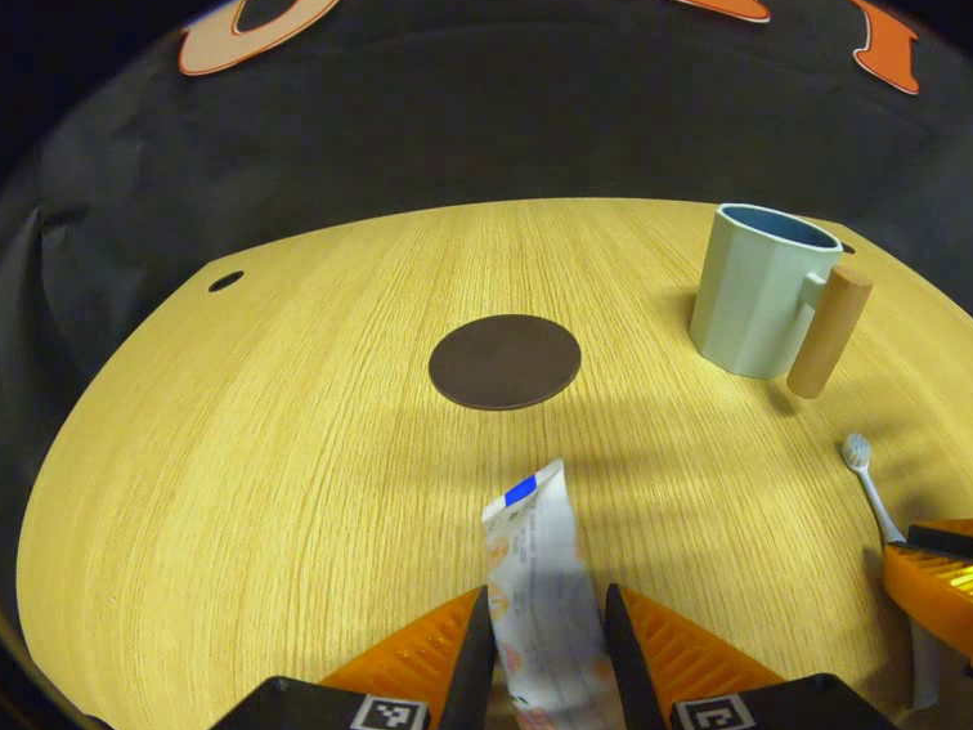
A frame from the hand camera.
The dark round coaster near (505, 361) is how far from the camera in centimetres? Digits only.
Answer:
24.1
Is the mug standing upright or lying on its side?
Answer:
Standing upright
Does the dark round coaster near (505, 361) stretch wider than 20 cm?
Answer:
Nope
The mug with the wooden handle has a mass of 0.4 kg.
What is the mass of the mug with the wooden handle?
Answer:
The mug has a mass of 0.4 kg.
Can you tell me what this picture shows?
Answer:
A gripper with orange fingers holds a pale printed packet over a light wooden table with a dark round coaster, a pale green mug and a toothbrush on it.
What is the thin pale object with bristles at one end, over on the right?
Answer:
It is a toothbrush.
